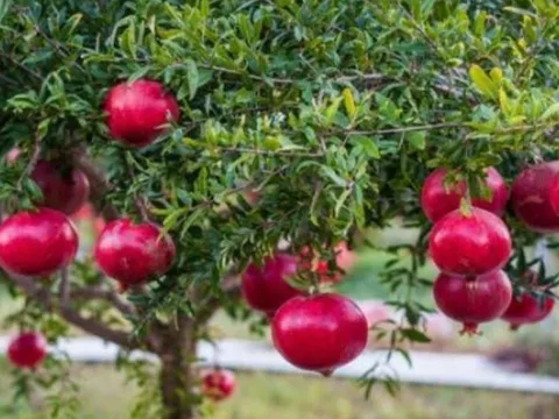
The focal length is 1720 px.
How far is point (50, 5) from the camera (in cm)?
183.0
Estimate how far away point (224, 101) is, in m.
1.686
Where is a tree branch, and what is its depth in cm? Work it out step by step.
Pixel: (72, 313)
Edges: (9, 276), (135, 348)
Span in the image = √((135 - 9)² + (348 - 276)²) = 145 px
Physical span ≈ 22.4 cm
Depth = focal length · physical span / span in the image = 1720 · 22.4 / 145 = 265.7 cm
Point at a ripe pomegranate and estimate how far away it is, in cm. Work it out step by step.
Pixel: (319, 332)
Edges: (271, 332), (367, 332)
Span in the image = 367 - 271 = 96 px
Physical span ≈ 9.5 cm
Depth = focal length · physical span / span in the image = 1720 · 9.5 / 96 = 170.2 cm
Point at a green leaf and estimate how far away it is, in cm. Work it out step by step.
Pixel: (192, 77)
Edges: (191, 59), (193, 97)
Span in the image = √((193 - 191)² + (97 - 59)²) = 38 px
Physical span ≈ 3.6 cm
Depth = focal length · physical span / span in the image = 1720 · 3.6 / 38 = 162.9 cm
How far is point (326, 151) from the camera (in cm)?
155.9
